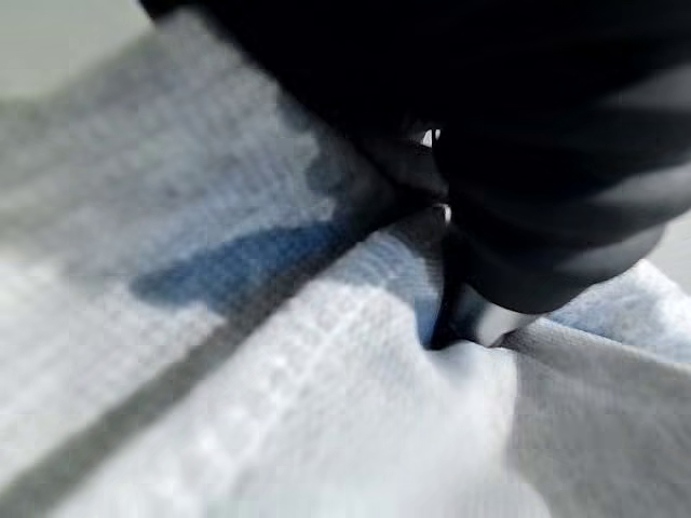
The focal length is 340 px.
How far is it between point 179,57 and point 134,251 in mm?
40

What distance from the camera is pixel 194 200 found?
2.86 inches

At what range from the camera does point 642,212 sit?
0.05 meters

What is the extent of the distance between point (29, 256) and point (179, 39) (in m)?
0.05

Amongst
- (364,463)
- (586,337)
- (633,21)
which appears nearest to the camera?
(633,21)

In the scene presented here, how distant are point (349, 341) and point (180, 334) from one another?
0.112ft

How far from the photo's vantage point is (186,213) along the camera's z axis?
7.3cm

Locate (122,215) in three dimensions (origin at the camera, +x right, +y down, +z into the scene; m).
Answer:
(-0.047, -0.013, 0.069)

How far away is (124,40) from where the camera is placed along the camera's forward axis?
63 millimetres

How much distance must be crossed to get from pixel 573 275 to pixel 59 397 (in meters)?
0.09

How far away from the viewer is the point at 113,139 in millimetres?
65

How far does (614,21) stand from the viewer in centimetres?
3.6

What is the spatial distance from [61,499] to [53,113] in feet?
0.21

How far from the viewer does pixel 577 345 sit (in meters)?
0.08

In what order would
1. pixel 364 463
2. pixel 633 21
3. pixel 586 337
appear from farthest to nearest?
1. pixel 586 337
2. pixel 364 463
3. pixel 633 21

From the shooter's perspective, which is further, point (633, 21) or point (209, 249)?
point (209, 249)

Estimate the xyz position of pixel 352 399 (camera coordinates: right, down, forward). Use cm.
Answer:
(0.0, 2.3, 6.3)

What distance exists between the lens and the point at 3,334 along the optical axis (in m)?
0.06

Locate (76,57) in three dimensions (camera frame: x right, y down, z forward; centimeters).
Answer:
(-5.0, -4.0, 6.1)

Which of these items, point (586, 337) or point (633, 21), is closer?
point (633, 21)

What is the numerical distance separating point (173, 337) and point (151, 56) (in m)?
0.06

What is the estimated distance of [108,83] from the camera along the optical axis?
6.4cm
